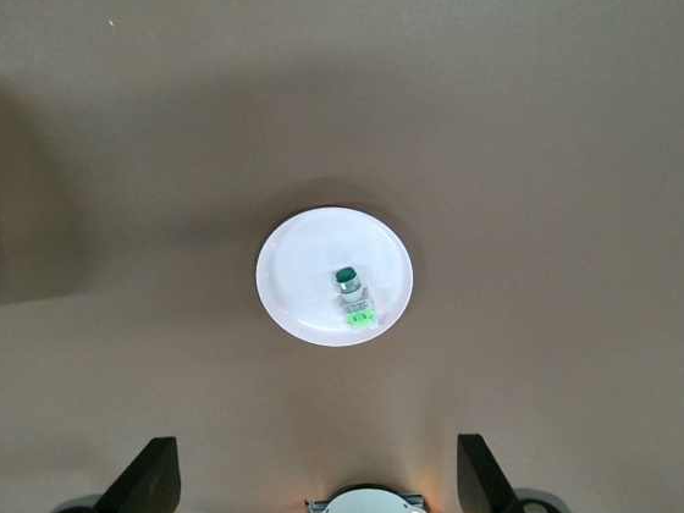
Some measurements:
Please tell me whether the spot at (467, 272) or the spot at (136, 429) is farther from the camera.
the spot at (136, 429)
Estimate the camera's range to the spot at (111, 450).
0.712 metres
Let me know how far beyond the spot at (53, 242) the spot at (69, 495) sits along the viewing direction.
0.196 metres
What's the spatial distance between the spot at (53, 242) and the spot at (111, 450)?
0.345 metres
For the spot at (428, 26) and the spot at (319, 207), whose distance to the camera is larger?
the spot at (319, 207)
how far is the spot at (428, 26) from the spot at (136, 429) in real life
0.657 metres
